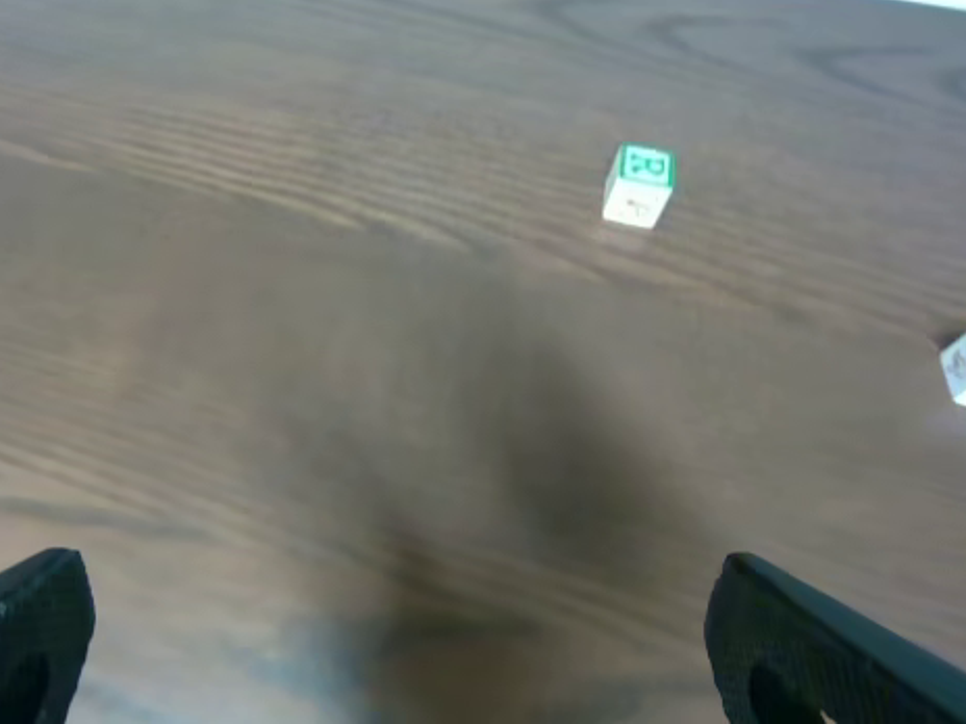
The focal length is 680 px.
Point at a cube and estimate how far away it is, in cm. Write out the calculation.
Pixel: (642, 179)
Opposite edges: (629, 226), (649, 149)
Apparent size = sqrt((649 - 629)**2 + (226 - 149)**2) = 80 px
Real size ~ 4.2 cm
Distance = focal length * real size / apparent size = 680 * 4.2 / 80 = 35.7 cm
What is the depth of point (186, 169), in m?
0.394
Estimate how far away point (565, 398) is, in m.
0.321
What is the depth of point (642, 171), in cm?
36.2
